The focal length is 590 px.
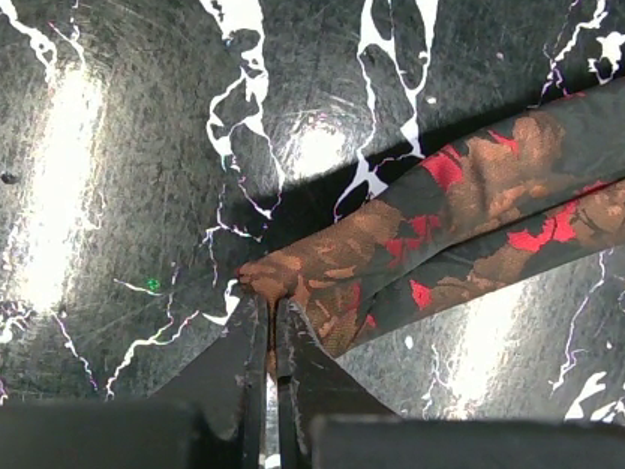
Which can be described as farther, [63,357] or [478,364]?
[478,364]

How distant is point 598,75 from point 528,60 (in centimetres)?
2.6

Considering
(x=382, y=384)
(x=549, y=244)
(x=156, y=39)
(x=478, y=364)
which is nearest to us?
(x=382, y=384)

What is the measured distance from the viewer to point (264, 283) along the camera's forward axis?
151 millimetres

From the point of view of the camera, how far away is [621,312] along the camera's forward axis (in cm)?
22.2

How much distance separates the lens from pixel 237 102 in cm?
18.1

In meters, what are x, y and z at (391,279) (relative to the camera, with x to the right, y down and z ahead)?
(0.024, 0.014, 0.182)

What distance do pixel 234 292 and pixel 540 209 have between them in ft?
0.338

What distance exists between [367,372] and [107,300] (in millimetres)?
118

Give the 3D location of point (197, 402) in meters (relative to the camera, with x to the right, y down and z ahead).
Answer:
(-0.016, 0.024, 0.082)

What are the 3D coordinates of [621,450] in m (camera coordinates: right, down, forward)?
(0.018, 0.012, 0.034)

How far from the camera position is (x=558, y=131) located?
0.182 metres

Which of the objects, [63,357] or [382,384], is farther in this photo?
[63,357]

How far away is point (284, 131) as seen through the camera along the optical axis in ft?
0.608

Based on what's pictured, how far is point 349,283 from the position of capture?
17.1 centimetres

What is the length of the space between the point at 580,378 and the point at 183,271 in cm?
15.4

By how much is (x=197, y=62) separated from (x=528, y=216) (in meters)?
0.116

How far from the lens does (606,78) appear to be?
200 mm

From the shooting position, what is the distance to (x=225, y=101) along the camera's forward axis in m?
0.180

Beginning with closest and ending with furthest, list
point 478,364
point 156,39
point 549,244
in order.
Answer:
point 156,39 → point 549,244 → point 478,364

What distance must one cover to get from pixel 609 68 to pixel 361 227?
104 millimetres

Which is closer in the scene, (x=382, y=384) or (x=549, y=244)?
(x=382, y=384)

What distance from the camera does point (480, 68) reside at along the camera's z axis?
0.629 ft
